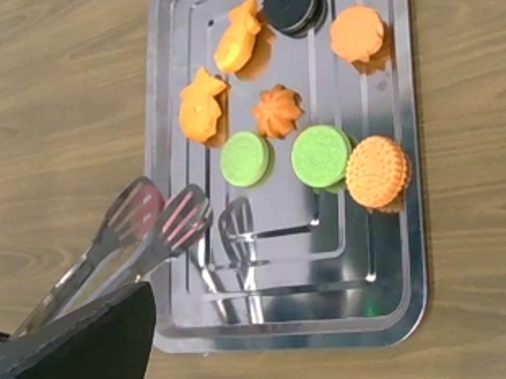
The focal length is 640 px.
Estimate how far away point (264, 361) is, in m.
0.477
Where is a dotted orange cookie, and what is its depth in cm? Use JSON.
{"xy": [378, 168], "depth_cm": 42.5}
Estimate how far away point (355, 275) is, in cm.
44.5
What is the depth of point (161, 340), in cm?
52.3
